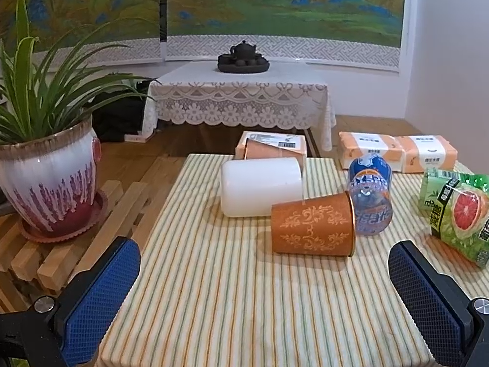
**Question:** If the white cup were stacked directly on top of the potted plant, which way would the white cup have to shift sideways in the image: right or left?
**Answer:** left

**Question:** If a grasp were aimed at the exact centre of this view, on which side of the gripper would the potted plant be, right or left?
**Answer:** left

